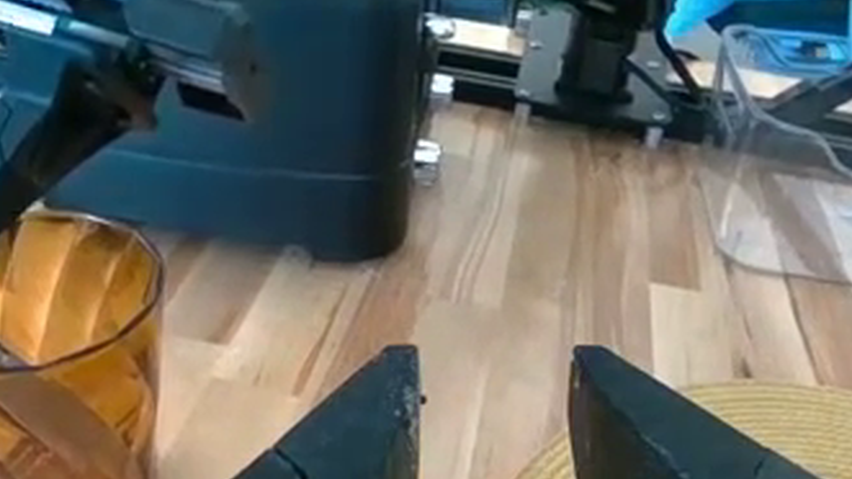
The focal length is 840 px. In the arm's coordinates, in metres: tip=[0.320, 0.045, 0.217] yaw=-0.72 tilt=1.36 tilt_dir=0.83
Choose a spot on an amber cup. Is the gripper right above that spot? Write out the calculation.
Amber cup: pixel (45, 366)
Going straight down, the gripper lands: below the image
Offset right in the image ~ -0.126 m
Offset up in the image ~ 0.124 m
Image right, in the arm's axes = (cos(yaw), sin(yaw)) = (cos(-0.72), sin(-0.72)) = (0.752, -0.659)
Image up, in the arm's axes = (-sin(yaw), cos(yaw)) = (0.659, 0.752)
Move = offset right * image right + offset up * image up = -0.126 * (0.752, -0.659) + 0.124 * (0.659, 0.752) = (-0.013, 0.176) m
Goal = tip + move = (0.320, 0.045) + (-0.013, 0.176) = (0.307, 0.221) m
Distance to move = sqrt((-0.013)**2 + 0.176**2) = 0.176 m
Lined up (within 0.02 m)? 0.176 >= 0.02, so no
